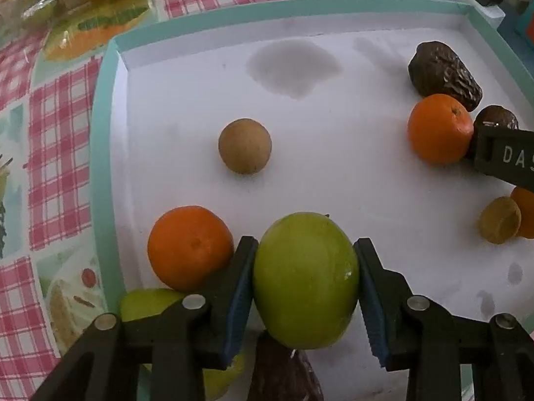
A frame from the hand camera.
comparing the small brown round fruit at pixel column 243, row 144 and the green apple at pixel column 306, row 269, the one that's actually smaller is the small brown round fruit.
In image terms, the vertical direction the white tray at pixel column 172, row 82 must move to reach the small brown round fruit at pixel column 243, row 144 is down.
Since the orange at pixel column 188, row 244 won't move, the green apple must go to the left in the image to meet it.
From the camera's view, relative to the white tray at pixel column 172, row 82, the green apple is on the right.
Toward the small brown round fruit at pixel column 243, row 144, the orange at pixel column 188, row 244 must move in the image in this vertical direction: up.
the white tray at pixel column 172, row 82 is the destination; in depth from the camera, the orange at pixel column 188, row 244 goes farther
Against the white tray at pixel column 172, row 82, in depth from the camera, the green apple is closer.
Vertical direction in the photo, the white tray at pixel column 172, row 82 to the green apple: down.
